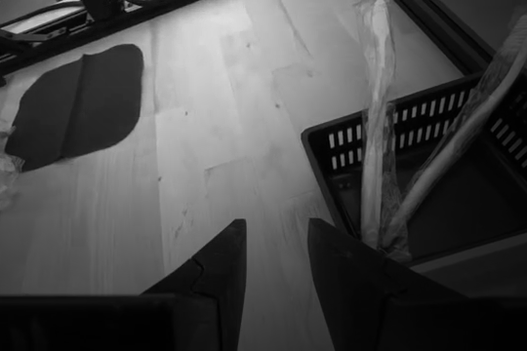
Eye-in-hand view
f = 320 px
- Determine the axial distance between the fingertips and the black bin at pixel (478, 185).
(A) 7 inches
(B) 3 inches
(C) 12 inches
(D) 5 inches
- (D)
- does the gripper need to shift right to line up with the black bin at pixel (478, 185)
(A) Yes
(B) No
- (A)
